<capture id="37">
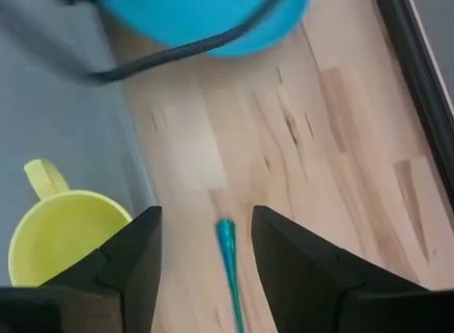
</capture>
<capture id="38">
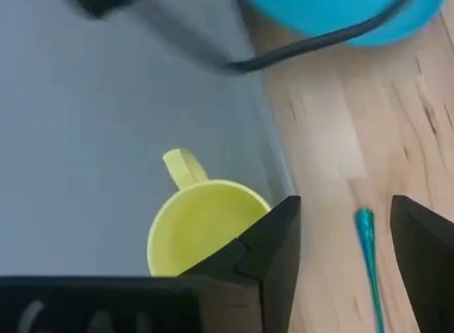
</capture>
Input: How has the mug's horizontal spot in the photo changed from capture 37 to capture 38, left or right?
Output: right
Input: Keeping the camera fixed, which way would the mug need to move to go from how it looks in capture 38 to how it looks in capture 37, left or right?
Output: left
